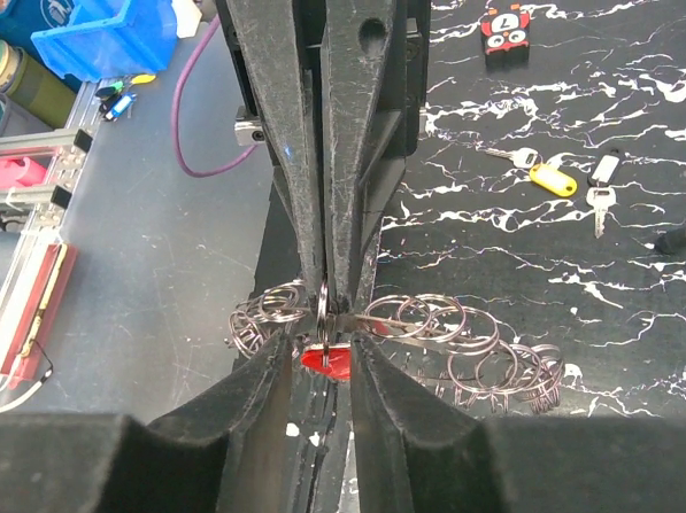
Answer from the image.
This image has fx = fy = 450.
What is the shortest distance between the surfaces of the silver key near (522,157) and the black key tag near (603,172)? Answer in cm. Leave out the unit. 5.2
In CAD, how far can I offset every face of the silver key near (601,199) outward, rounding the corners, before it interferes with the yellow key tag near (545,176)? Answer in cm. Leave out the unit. 1.1
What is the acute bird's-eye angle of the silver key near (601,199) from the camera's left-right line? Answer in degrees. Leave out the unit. 82
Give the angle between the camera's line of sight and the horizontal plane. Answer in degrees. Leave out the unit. 61
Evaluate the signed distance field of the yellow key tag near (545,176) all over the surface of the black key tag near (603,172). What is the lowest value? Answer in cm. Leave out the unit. 1.0
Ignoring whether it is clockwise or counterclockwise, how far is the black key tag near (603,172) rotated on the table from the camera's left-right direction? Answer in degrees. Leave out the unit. 50
